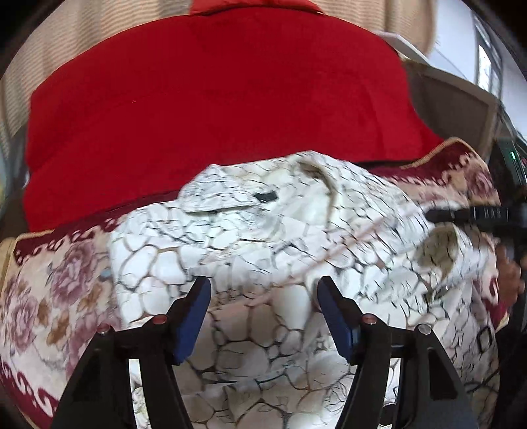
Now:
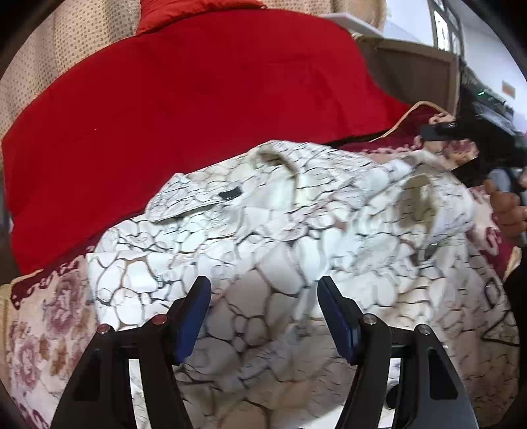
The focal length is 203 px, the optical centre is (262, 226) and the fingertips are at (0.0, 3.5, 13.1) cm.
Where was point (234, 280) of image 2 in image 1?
[269, 287]
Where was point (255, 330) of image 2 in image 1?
[292, 341]
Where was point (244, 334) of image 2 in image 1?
[281, 343]
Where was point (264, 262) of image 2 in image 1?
[300, 276]
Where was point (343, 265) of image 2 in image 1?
[367, 293]
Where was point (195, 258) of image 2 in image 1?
[229, 258]
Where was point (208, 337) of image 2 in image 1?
[249, 341]
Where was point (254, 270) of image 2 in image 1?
[298, 285]
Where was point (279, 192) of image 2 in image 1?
[315, 206]
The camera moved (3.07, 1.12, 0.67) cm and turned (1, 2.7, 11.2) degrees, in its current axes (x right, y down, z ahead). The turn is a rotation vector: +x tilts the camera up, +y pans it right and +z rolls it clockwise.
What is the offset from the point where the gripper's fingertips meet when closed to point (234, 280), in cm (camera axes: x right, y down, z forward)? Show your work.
Match in image 1: (269, 287)
Lens distortion: small
Without the rotation = (269, 287) rotated by (-1, -2.7, -11.2) degrees = (272, 289)
Disparity in x = 272 - 234 = 38 px
Pixels from centre = 272 - 262 = 10 px
Depth = (focal length * move right - pixels from centre * move ahead) / disparity = (203 * 3.07 - 10 * 0.67) / 38 = (623.21 - 6.7) / 38 = 616.51 / 38 = 16.2 cm
Right of the camera = (x - centre x) * depth / focal length = (234 - 262) * 16.2 / 203 = -2.2 cm
Down from the camera = (y - centre y) * depth / focal length = (280 - 226) * 16.2 / 203 = 4.3 cm
From the fingertips = (right, down, depth) - fingertips = (-2.2, 4.3, 16.2) - (0.0, 3.5, 13.1) = (-2.2, 0.8, 3.1) cm
Between the fingers? no
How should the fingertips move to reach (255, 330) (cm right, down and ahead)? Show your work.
Match in image 1: (292, 341)
Lens distortion: too large to triangulate
Estimated depth: about 14.5 cm
Right of the camera: about -0.5 cm
Down from the camera: about 8.2 cm
From the fingertips = (right, down, depth) - fingertips = (-0.5, 8.2, 14.5) - (0.0, 3.5, 13.1) = (-0.5, 4.7, 1.4) cm
Between the fingers? no
